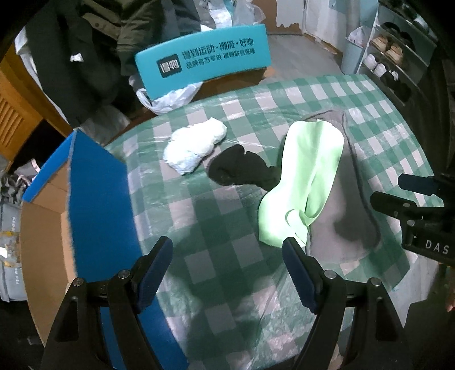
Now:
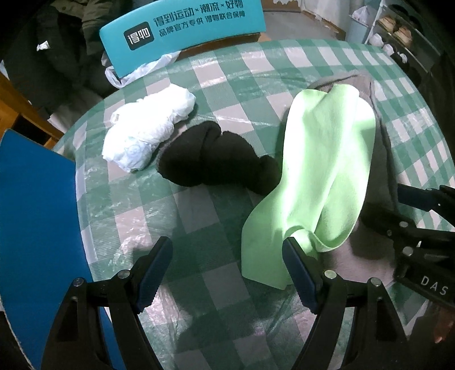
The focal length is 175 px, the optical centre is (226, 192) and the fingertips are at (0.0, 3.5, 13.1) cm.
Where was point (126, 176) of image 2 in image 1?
[178, 177]
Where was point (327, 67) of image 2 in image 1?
[316, 101]
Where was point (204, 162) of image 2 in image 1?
[236, 169]
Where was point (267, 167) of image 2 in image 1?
[272, 173]
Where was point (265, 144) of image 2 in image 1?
[270, 159]
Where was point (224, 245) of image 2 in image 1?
[246, 221]
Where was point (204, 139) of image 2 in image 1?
[237, 156]
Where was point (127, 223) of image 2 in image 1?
[179, 209]
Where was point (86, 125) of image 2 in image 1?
[137, 137]
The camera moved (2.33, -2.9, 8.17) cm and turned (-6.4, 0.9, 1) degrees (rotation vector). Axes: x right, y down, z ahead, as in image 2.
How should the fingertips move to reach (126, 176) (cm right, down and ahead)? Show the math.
In image 1: (178, 177)
Lens distortion: too large to triangulate
Depth by eye ≈ 14.4 cm
Right of the camera ≈ -9.3 cm
Down from the camera ≈ -1.4 cm
Offset = (right, down, depth) - fingertips = (-9.3, -1.4, 14.4) - (0.0, 3.5, 13.1) = (-9.3, -4.9, 1.3) cm
Would the fingertips close on that exact spot? no
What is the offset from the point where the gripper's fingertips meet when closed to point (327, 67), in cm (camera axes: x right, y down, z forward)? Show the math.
In image 1: (316, 101)
Lens distortion: too large to triangulate
Depth by eye ≈ 16.2 cm
Right of the camera ≈ 13.7 cm
Down from the camera ≈ -17.0 cm
Offset = (right, down, depth) - fingertips = (13.7, -17.0, 16.2) - (0.0, 3.5, 13.1) = (13.7, -20.5, 3.1) cm
Would the fingertips close on that exact spot? no
